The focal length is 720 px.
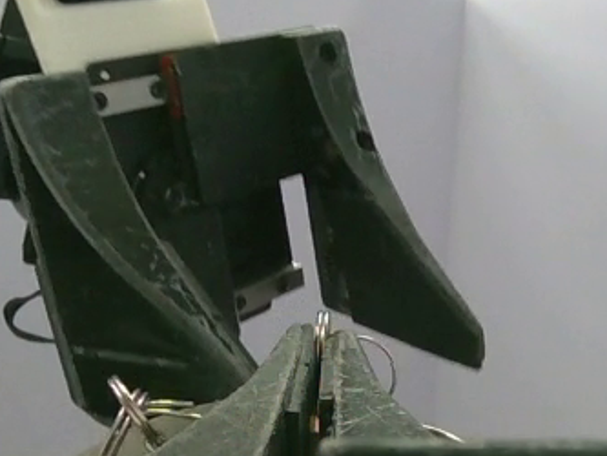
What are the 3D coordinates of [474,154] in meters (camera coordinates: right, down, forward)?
(0.230, -0.099, 0.954)

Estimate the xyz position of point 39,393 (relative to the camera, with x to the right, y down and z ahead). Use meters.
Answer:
(-0.262, 0.165, 0.723)

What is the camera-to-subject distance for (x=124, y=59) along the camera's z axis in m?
0.221

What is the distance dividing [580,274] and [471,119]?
0.278 metres

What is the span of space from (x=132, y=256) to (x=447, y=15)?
2.868ft

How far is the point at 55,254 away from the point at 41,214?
12 mm

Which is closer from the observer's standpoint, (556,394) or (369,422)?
(369,422)

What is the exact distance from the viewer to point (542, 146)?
2.804 feet

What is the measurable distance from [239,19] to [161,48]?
2.040 feet

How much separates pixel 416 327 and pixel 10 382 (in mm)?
595

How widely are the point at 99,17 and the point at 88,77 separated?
32 mm

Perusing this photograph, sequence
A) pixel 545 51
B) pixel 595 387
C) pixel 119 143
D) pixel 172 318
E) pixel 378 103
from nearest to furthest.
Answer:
1. pixel 172 318
2. pixel 119 143
3. pixel 595 387
4. pixel 545 51
5. pixel 378 103

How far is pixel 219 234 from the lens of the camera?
240 mm

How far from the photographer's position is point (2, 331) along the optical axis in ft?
2.324

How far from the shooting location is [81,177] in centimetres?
19.0

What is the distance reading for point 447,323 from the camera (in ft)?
0.700

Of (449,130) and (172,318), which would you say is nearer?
(172,318)

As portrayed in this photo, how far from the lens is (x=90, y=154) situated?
0.193 m

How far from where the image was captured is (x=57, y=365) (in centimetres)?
73.2

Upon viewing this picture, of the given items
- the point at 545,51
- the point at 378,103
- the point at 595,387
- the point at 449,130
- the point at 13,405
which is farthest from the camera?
the point at 449,130

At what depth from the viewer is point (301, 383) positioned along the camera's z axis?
0.111 metres

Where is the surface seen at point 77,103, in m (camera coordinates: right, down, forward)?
(-0.059, -0.033, 0.195)

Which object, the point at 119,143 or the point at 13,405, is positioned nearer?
the point at 119,143
